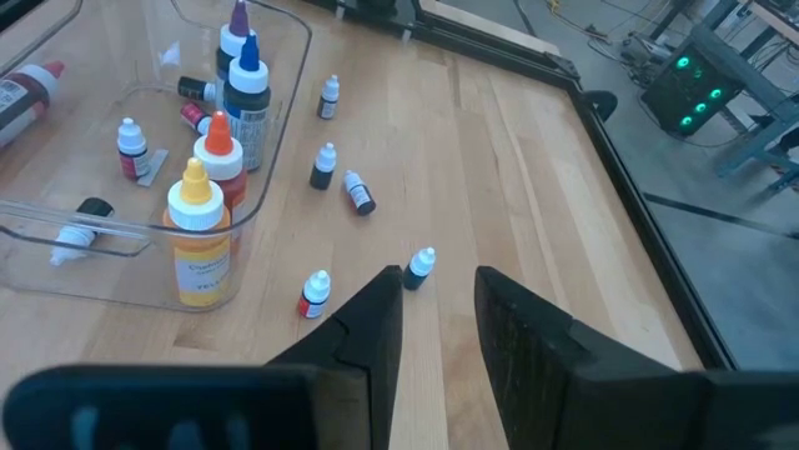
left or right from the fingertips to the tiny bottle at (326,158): left
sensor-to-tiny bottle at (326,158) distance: 0.355 meters
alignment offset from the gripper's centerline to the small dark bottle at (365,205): left by 0.042 meters / down by 0.057 meters
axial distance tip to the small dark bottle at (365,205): 0.250 meters
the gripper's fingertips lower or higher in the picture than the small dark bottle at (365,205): lower
